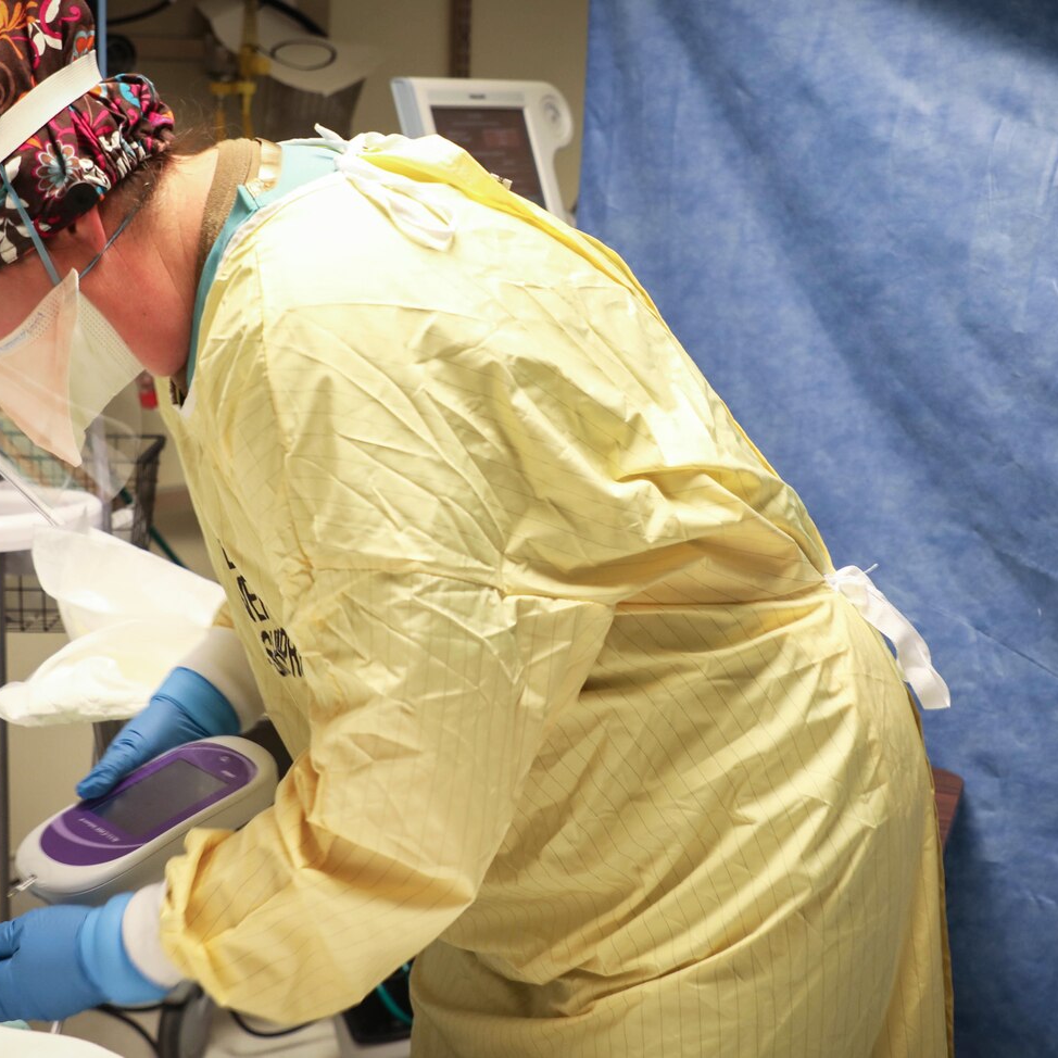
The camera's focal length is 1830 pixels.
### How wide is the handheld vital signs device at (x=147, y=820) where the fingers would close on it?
7.3 cm

